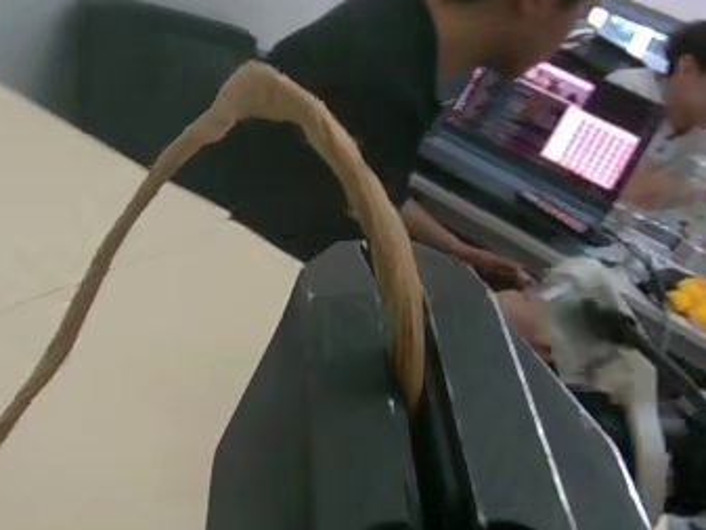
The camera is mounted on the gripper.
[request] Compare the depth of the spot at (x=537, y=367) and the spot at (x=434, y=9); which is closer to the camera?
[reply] the spot at (x=537, y=367)
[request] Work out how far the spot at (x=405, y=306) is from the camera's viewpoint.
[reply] about 72 millimetres
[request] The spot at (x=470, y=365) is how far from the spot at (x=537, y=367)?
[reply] about 7 millimetres
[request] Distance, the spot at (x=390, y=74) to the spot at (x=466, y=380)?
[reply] about 834 millimetres
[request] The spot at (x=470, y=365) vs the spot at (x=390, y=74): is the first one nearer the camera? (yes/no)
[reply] yes
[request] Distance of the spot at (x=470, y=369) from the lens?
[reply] about 69 millimetres
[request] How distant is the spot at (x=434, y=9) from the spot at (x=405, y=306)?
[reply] about 881 millimetres
